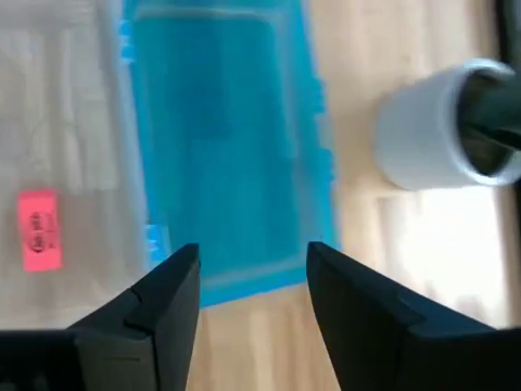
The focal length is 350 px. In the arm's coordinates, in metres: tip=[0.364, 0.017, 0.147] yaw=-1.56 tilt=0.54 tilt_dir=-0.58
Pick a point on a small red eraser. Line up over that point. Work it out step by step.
Small red eraser: pixel (37, 205)
Going straight down, the gripper lands at: (175, 238)
Gap right in the image ~ -0.089 m
Gap up in the image ~ 0.021 m
Image right, in the arm's axes = (cos(yaw), sin(yaw)) = (cos(-1.56), sin(-1.56)) = (0.011, -1.000)
Image up, in the arm's axes = (-sin(yaw), cos(yaw)) = (1.000, 0.011)
Move = gap right * image right + gap up * image up = -0.089 * (0.011, -1.000) + 0.021 * (1.000, 0.011) = (0.020, 0.089) m
Goal = tip + move = (0.364, 0.017) + (0.020, 0.089) = (0.384, 0.106) m
Length of the move = sqrt(0.020**2 + 0.089**2) = 0.091 m
Already lined up (within 0.02 m)? 0.091 >= 0.02, so no
